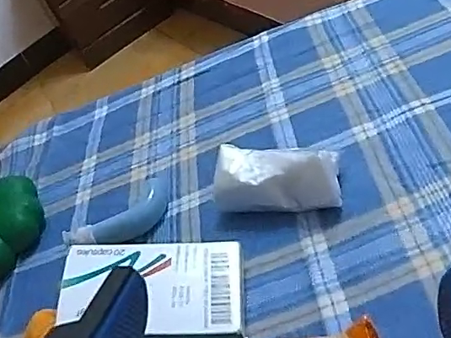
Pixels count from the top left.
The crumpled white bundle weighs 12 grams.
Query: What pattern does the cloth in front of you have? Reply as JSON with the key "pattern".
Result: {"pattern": "plaid"}
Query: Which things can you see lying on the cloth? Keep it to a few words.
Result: Capsule box, white crumpled bundle, curved blue object, green lumpy object, bits of orange objects
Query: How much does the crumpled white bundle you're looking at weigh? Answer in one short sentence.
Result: The crumpled white bundle weighs 12 grams.
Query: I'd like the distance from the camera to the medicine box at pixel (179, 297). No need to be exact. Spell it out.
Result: two hundred twenty-four millimetres
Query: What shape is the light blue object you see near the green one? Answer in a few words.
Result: Long and curved
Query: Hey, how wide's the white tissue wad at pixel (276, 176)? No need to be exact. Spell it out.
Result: thirty-four millimetres
